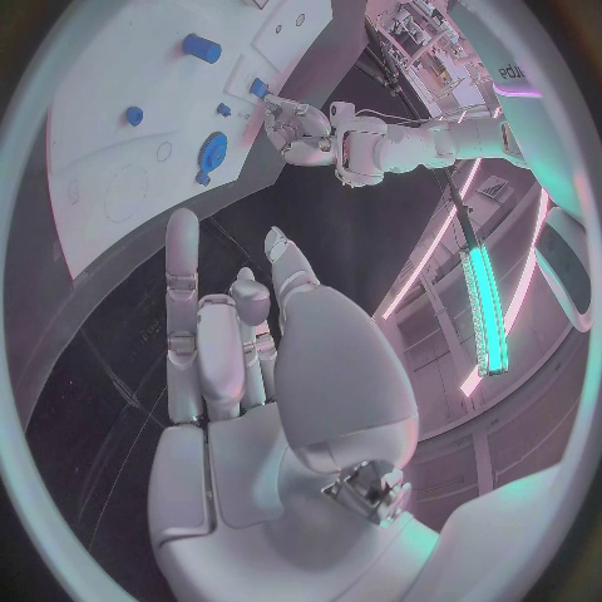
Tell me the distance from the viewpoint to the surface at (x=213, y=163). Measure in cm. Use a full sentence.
The surface at (x=213, y=163) lies at roughly 23.6 centimetres from the camera.
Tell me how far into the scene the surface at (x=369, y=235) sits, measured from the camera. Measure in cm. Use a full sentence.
The surface at (x=369, y=235) appears at a camera distance of 109.2 centimetres.
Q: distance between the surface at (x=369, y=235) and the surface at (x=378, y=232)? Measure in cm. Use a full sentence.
The 3D distance between the surface at (x=369, y=235) and the surface at (x=378, y=232) comes to 7.1 centimetres.
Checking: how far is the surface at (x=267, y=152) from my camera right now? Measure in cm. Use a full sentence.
The range from the camera to the surface at (x=267, y=152) is 47.0 centimetres.
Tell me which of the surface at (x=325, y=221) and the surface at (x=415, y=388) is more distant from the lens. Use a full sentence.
Of the surface at (x=325, y=221) and the surface at (x=415, y=388), the one farther from the camera is the surface at (x=415, y=388).
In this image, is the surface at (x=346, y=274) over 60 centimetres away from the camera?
Yes
